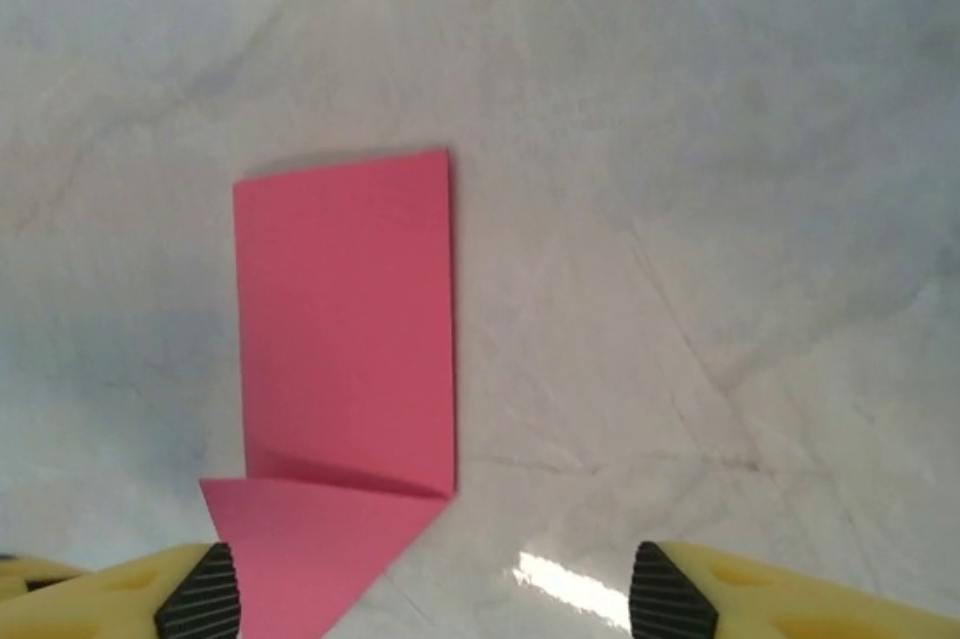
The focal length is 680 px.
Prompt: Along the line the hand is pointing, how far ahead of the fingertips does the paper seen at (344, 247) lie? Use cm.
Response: About 13.6 centimeters along the axis.

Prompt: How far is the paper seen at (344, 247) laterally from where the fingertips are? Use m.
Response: 0.027 meters left to line up with the paper seen at (344, 247).

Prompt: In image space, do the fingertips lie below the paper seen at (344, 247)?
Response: Yes.

